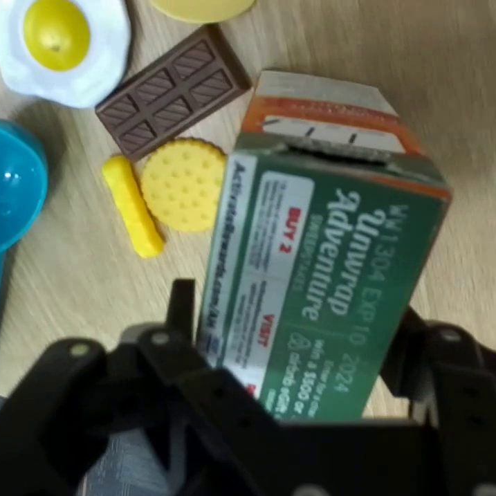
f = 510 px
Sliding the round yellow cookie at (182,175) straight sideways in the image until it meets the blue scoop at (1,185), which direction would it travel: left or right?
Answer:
left
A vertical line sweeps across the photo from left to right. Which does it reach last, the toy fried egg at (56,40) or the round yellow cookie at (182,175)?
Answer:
the round yellow cookie
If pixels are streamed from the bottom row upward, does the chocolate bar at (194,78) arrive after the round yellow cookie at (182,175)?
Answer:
yes
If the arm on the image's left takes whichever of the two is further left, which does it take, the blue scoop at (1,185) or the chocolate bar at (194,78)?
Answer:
the blue scoop
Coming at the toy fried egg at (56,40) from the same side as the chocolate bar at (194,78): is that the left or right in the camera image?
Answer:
right
